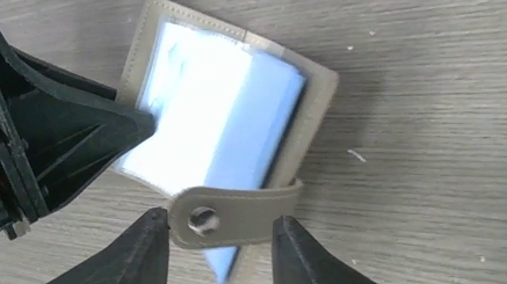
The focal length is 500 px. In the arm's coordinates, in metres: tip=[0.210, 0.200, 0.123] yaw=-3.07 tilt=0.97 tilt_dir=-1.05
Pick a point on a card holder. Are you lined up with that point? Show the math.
Card holder: at (221, 217)
Where the gripper would land, going straight down: (344, 196)
Gap right in the image: about -0.024 m
Gap up in the image: about -0.003 m
Image right, in the arm's axes = (cos(yaw), sin(yaw)) = (cos(-3.07), sin(-3.07)) = (-0.997, -0.072)
Image up, in the arm's axes = (-sin(yaw), cos(yaw)) = (0.072, -0.997)
Move = gap right * image right + gap up * image up = -0.024 * (-0.997, -0.072) + (-0.003) * (0.072, -0.997) = (0.024, 0.005) m
New position = tip + move = (0.210, 0.200) + (0.024, 0.005) = (0.234, 0.205) m
Length of the move = sqrt(0.024^2 + 0.005^2) = 0.025 m
Lined up (within 0.02 m)? 0.025 >= 0.02, so no
